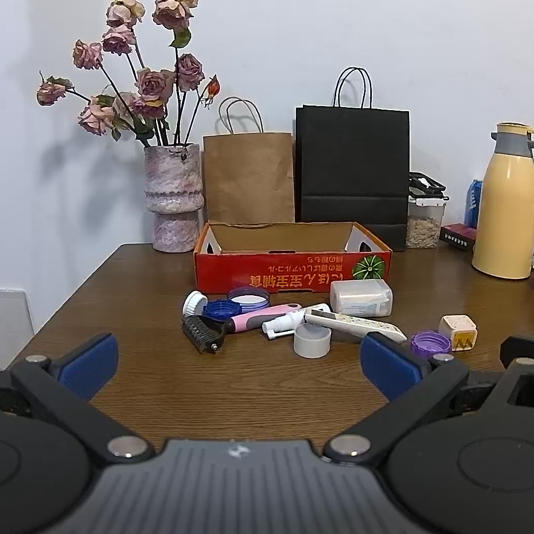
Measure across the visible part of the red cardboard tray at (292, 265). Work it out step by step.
Actual size ≈ 33.0 cm
Opposite edges: (194, 259), (390, 257)
Size in the image = sqrt((390 - 194)^2 + (259 - 257)^2) = 196 px
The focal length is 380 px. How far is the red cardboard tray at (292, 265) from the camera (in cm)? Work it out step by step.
Depth = focal length * actual size / size in the image = 380 * 33.0 / 196 = 64.0 cm
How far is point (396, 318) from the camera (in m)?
0.53
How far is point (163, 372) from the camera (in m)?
0.42
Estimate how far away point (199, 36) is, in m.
0.84
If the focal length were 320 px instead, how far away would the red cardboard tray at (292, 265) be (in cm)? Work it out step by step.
Depth = focal length * actual size / size in the image = 320 * 33.0 / 196 = 53.9 cm
